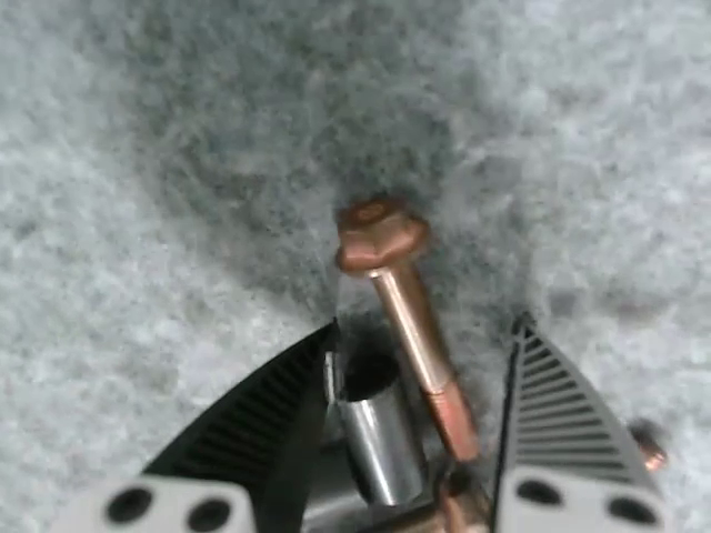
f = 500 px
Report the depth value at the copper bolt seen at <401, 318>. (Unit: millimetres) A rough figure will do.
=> 108 millimeters
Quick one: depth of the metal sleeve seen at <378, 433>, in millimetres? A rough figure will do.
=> 111 millimeters
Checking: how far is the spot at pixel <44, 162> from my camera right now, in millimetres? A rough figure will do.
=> 104 millimeters
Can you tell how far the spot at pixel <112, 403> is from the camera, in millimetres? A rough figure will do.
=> 129 millimeters
